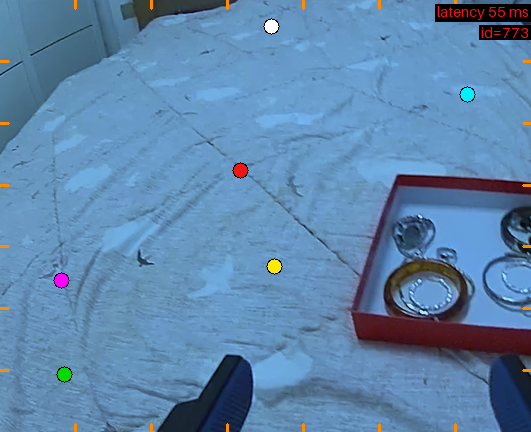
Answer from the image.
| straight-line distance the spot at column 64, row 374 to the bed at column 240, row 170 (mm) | 361 |
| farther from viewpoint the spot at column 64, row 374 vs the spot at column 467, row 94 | spot at column 467, row 94 |
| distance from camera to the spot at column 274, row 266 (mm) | 434 |
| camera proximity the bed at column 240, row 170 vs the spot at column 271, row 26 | bed at column 240, row 170 |
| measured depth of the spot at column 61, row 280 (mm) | 505 |
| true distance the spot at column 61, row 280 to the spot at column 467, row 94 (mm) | 732 |
